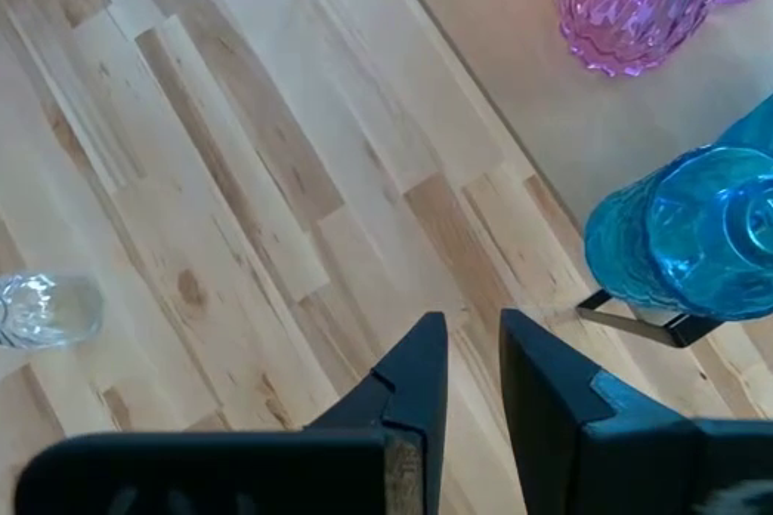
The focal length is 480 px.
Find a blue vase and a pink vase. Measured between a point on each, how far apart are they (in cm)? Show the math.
Blue vase: at (708, 239), depth ≈ 14.8 cm
Pink vase: at (630, 19), depth ≈ 21.7 cm
Gap in the image plane ≈ 10.1 cm
Depth gap = 21.7 - 14.8 = 6.9 cm
Distance = √(gap in the image plane² + depth gap²) = √(10.1² + 6.9²) = 12.2 cm
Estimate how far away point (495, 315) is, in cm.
39.5
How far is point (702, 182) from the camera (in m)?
0.155
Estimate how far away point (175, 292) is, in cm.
41.0
